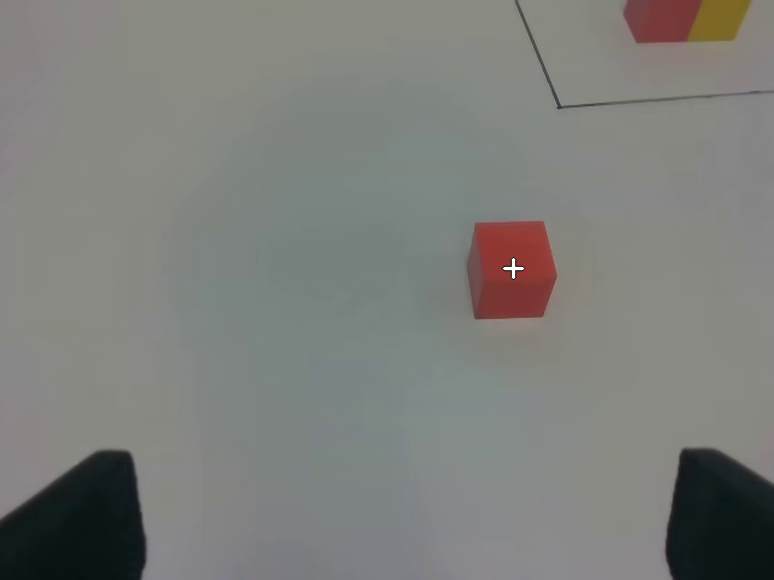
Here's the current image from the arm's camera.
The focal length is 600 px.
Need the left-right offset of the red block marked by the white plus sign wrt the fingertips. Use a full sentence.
The left-right offset of the red block marked by the white plus sign with respect to the end effector is 6.9 cm to the right.
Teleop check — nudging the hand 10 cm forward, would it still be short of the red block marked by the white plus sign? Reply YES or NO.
YES
